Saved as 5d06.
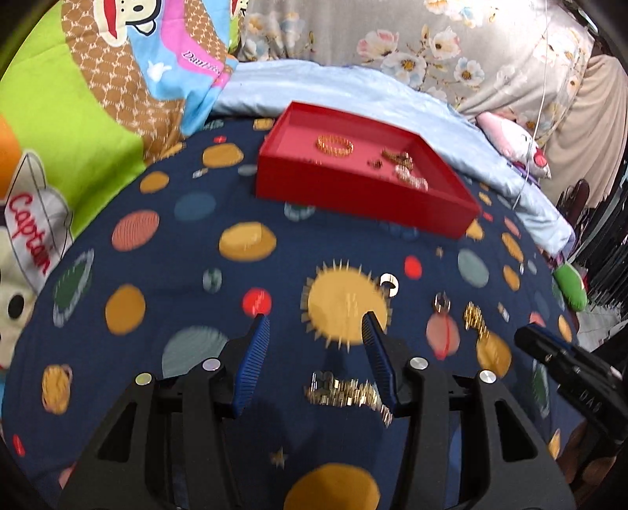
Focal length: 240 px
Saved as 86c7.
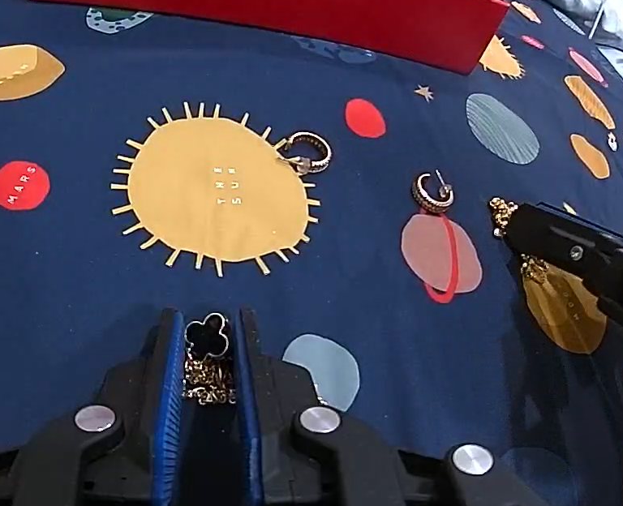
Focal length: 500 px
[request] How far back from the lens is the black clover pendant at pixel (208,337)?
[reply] Roughly 12.8 centimetres from the viewpoint.
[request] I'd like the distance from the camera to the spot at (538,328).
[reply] The depth is 17.7 centimetres.
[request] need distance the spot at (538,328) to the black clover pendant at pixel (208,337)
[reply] Close to 12.5 centimetres.
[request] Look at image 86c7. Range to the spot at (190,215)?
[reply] Somewhere near 14.9 centimetres.
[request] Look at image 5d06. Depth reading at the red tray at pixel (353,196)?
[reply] About 22.0 centimetres.
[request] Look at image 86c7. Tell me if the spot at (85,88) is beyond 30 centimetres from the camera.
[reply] nope
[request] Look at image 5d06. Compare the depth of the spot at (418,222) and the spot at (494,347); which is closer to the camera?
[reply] Should be the spot at (494,347).
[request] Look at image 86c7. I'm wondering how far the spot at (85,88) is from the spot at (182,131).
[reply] Somewhere around 4.1 centimetres.
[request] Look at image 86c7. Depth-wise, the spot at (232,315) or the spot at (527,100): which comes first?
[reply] the spot at (232,315)
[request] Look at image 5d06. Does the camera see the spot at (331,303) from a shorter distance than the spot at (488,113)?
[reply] yep
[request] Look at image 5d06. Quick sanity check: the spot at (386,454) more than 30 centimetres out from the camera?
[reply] nope
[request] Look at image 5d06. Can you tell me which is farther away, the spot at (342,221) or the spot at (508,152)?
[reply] The spot at (508,152), it's more distant.
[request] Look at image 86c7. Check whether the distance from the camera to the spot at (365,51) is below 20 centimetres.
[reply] nope
